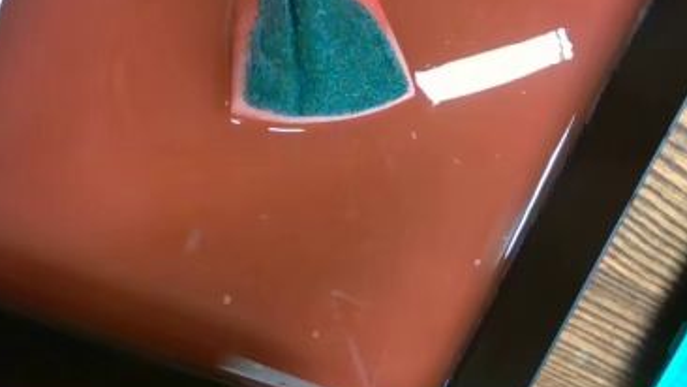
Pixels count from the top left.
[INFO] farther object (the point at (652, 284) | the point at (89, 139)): the point at (652, 284)
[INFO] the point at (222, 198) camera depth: 19.4 cm
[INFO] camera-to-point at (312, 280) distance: 20.2 cm
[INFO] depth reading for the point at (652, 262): 22.0 cm
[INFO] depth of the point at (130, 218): 19.2 cm
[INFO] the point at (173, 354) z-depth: 20.1 cm
